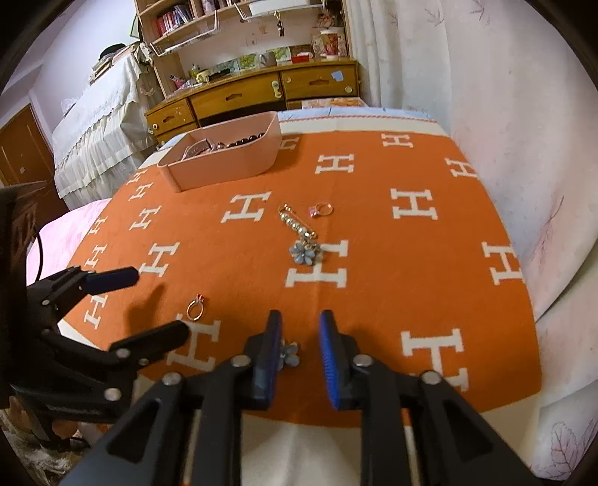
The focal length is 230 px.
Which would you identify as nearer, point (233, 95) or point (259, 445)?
point (259, 445)

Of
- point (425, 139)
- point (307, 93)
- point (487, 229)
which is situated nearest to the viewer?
point (487, 229)

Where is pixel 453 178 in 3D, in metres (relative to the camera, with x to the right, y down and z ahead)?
(0.187, -0.096, 0.220)

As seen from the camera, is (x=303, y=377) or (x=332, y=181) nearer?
(x=303, y=377)

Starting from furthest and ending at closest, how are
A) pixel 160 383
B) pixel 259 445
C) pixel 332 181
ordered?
pixel 332 181 → pixel 259 445 → pixel 160 383

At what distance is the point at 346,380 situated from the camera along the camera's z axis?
0.073 metres

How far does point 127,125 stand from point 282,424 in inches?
62.65

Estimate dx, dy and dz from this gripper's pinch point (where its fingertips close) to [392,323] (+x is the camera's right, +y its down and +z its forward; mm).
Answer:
(61, 8, 11)

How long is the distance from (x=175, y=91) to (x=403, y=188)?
1.597m

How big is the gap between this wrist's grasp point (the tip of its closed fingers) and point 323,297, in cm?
3.7

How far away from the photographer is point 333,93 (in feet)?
2.744

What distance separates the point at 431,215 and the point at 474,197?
7.6 cm

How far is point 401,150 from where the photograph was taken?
10.50 inches

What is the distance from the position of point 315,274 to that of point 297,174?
14.1 centimetres

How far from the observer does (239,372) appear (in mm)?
72

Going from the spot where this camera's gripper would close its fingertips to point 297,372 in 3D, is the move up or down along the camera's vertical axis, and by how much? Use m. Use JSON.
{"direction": "down", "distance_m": 0.037}

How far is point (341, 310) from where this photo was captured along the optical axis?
0.502ft

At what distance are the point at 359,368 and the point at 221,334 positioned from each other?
11.5 centimetres

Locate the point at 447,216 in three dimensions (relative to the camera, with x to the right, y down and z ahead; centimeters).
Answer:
(14.3, -4.0, 18.7)

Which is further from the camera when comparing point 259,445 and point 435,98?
point 435,98

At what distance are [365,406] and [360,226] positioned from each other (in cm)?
15.8

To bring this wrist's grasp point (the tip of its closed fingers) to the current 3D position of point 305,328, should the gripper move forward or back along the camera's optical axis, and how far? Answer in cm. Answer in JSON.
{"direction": "forward", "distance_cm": 2.0}

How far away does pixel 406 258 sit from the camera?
169mm

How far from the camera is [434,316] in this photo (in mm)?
136

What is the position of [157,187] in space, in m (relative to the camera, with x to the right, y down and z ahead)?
(-0.248, -0.120, 0.327)

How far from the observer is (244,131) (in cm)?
33.9

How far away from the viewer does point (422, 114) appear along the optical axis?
13.99 inches
